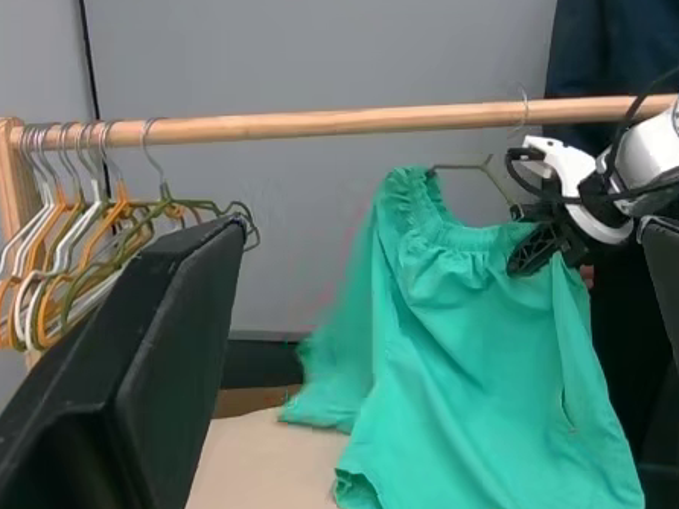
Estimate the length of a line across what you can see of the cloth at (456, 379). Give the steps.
True size: about 33.7 cm
Endpoints: (329, 317), (634, 467)
Size in pixels = sqrt((634 - 329)^2 + (467 - 317)^2) = 340 px
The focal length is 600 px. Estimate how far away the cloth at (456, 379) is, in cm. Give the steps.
Distance = focal length * true size / size in pixels = 600 * 33.7 / 340 = 59.5 cm
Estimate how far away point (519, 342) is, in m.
0.55
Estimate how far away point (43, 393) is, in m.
0.06
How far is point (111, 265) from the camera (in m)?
0.60
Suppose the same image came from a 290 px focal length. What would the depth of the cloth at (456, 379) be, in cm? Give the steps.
Distance = focal length * true size / size in pixels = 290 * 33.7 / 340 = 28.7 cm
